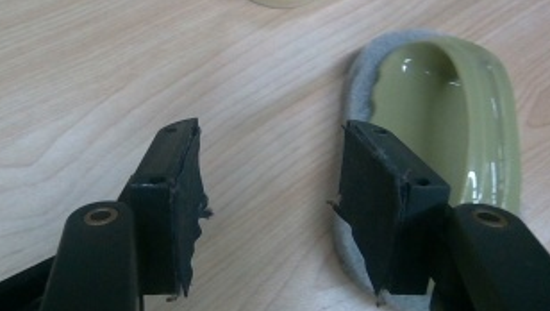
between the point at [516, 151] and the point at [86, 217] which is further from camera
The point at [516, 151]
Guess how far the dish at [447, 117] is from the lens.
163 mm
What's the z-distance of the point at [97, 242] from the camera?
64 mm
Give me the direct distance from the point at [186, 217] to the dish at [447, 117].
121 mm
